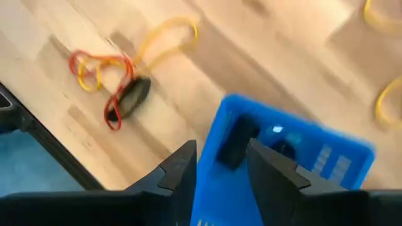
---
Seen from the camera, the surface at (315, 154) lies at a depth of 7.6 inches.
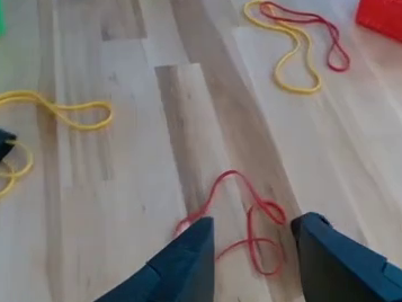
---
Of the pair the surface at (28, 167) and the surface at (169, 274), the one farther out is the surface at (28, 167).
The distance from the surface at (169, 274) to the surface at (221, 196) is 8.5 inches.
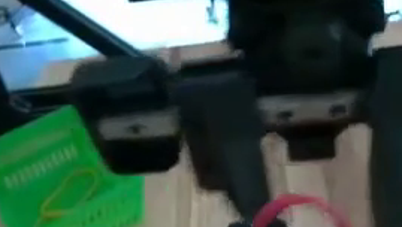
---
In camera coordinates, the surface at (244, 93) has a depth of 6.5 inches.
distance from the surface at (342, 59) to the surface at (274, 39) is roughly 1.0 inches
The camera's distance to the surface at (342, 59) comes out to 7.1 inches.
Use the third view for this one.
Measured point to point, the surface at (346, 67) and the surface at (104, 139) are 4.0 inches apart.
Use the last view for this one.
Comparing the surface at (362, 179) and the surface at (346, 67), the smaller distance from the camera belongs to the surface at (346, 67).
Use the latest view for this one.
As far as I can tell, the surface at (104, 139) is 8.1 inches from the camera.
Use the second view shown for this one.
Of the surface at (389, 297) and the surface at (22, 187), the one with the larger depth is the surface at (22, 187).
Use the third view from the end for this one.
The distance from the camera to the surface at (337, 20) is 7.2 inches.
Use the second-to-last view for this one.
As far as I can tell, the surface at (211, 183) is 11.4 inches from the camera.
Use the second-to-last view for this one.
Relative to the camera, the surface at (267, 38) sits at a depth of 15.3 inches.
